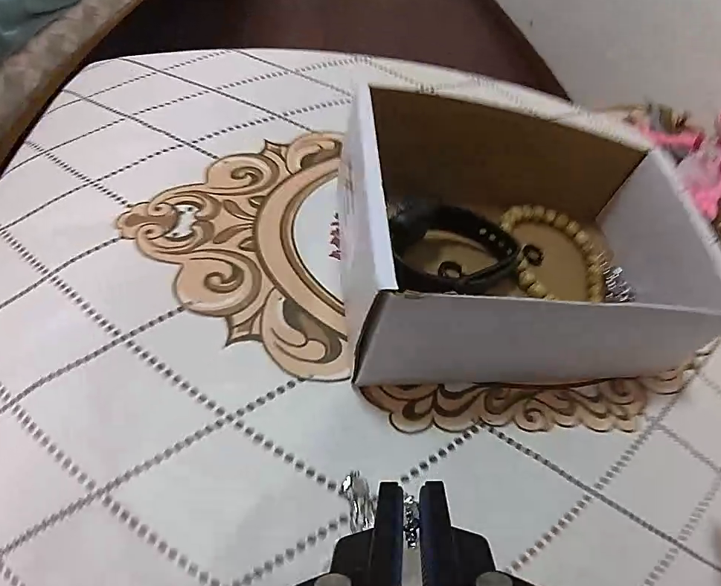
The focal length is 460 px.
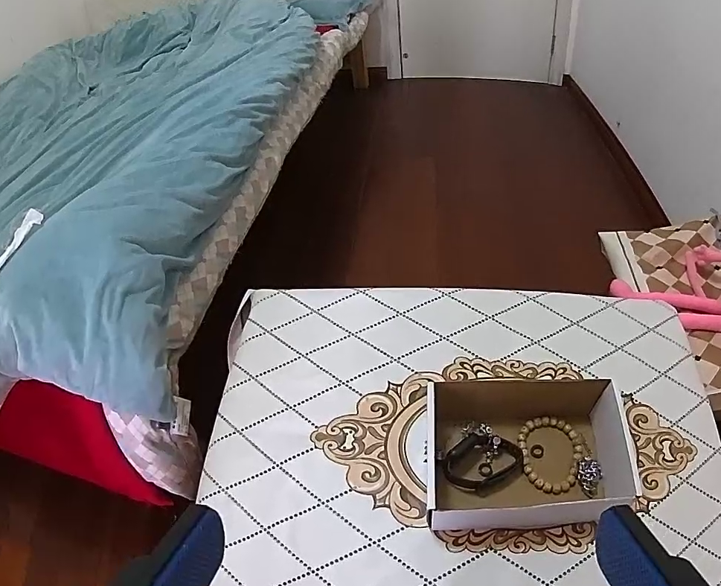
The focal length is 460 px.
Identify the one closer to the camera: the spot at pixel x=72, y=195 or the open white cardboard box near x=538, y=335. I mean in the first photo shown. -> the open white cardboard box near x=538, y=335
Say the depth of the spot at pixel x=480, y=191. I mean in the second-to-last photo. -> 25.6 centimetres
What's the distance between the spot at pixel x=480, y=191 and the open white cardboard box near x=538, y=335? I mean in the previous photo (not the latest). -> 12.3 centimetres
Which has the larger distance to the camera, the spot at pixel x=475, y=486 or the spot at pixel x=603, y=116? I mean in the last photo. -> the spot at pixel x=603, y=116
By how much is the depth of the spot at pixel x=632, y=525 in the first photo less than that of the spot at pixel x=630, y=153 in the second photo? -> 131.7 centimetres
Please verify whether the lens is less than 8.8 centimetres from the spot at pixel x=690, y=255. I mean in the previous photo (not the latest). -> no
